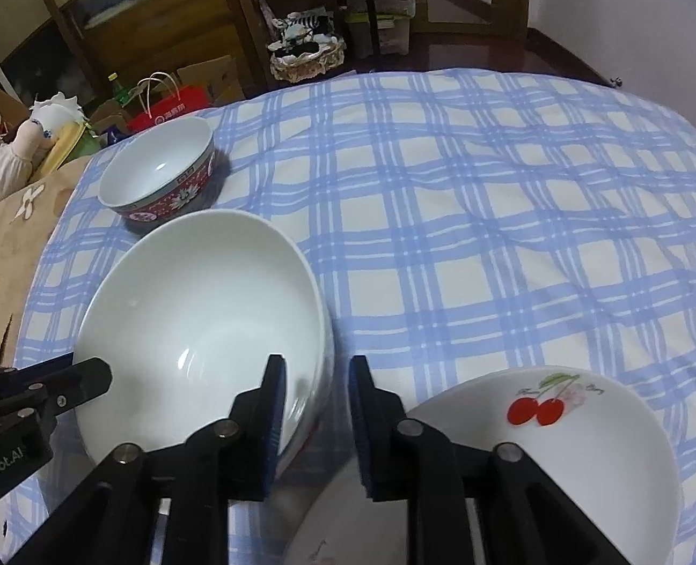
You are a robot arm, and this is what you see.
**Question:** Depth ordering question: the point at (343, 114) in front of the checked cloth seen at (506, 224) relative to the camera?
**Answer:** No.

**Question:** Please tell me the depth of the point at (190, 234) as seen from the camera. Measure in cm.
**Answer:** About 15.4 cm.

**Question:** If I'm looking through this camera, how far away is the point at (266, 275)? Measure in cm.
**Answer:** About 15.6 cm.

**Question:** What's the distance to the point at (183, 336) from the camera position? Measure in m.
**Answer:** About 0.170 m.

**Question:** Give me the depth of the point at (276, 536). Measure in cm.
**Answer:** About 12.3 cm.

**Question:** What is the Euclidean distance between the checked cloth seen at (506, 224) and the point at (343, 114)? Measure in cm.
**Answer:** About 16.7 cm.

